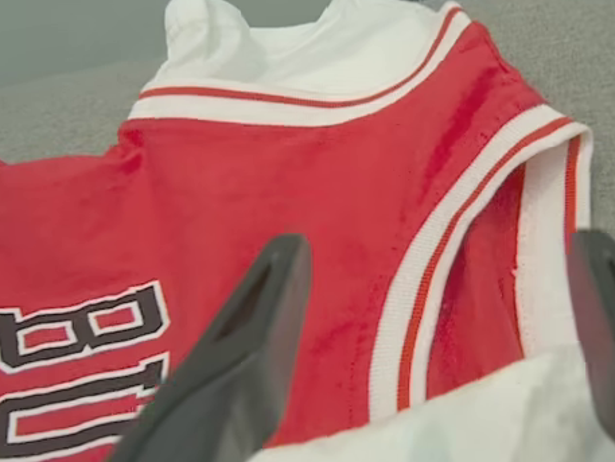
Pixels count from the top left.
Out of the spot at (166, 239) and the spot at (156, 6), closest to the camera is the spot at (166, 239).
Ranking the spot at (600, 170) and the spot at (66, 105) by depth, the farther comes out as the spot at (66, 105).
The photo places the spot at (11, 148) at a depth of 0.329 m.
